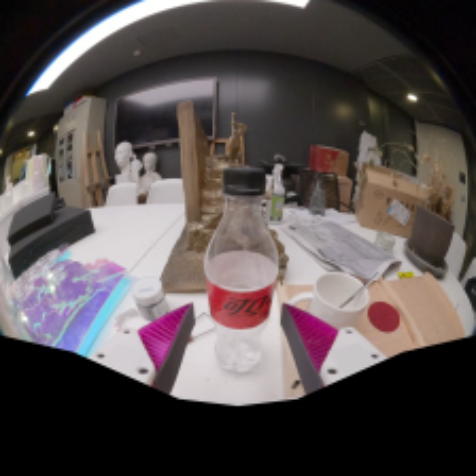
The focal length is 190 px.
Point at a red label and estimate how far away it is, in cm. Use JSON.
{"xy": [234, 309], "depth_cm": 13.5}
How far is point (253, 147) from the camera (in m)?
2.078
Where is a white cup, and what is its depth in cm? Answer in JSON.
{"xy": [330, 292], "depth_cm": 27.4}
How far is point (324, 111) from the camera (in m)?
1.857
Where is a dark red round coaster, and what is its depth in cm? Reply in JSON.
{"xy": [383, 315], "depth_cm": 25.9}
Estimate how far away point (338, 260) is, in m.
0.460
